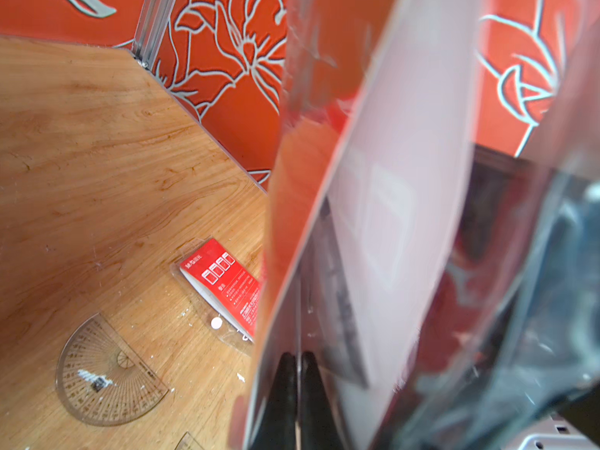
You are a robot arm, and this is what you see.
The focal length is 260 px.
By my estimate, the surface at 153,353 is 0.26 metres from the camera.
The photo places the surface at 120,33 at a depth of 0.50 metres.
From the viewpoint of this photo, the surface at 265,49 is 0.49 metres away.
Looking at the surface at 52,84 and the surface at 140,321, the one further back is the surface at 52,84.
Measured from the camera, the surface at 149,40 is 0.54 metres away.
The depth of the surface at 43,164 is 0.29 metres.
